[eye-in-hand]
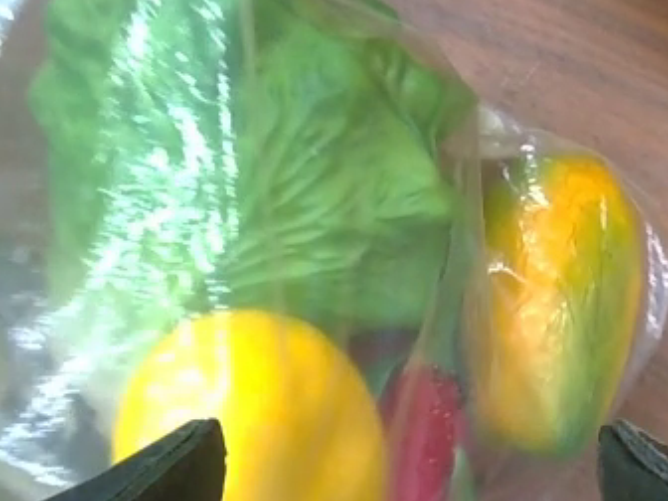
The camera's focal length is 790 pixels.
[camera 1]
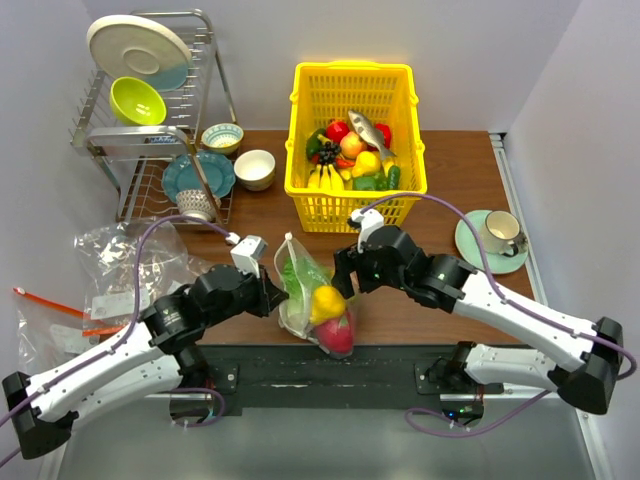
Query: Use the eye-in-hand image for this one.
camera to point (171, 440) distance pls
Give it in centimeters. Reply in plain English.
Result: 13.2 cm or so.
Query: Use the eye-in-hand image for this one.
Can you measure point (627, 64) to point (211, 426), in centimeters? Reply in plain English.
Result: Around 23.7 cm, point to point.
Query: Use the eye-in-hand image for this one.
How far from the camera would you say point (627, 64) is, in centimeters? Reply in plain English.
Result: Its depth is about 30.7 cm.
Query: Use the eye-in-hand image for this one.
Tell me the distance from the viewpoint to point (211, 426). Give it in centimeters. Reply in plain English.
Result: It's roughly 14.6 cm from the lens.
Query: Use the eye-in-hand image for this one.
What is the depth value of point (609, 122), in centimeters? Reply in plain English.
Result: The camera is 30.8 cm from point (609, 122).
